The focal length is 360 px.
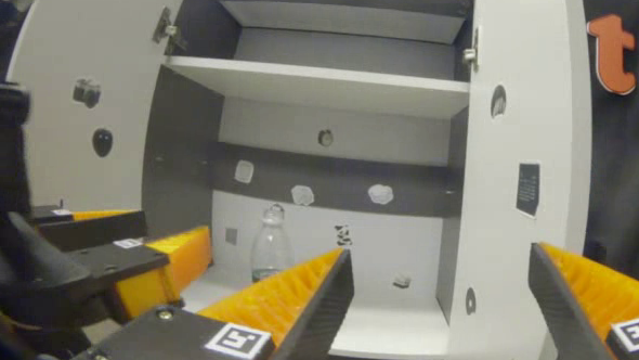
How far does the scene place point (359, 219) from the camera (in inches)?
28.92

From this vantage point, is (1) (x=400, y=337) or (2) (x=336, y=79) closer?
(2) (x=336, y=79)

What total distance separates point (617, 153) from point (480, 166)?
67.4 centimetres

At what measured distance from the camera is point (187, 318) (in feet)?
0.32

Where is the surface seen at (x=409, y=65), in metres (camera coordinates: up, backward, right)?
(0.265, -0.658, 0.180)

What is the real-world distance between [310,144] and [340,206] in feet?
0.52

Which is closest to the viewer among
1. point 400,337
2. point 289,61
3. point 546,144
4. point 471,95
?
point 546,144

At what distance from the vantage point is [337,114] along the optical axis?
0.71 m

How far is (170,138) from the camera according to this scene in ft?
1.87

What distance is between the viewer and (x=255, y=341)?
0.289 feet

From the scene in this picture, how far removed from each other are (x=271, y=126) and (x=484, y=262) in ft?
1.74

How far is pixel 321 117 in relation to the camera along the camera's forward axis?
2.339 feet

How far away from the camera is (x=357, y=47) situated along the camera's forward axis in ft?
2.21

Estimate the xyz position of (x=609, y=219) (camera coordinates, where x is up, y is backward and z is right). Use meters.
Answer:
(-0.169, -0.690, 0.737)

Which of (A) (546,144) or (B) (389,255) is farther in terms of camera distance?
(B) (389,255)

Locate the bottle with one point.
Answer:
(270, 246)

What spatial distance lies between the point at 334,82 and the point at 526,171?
1.047 ft

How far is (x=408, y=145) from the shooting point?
70.2 centimetres
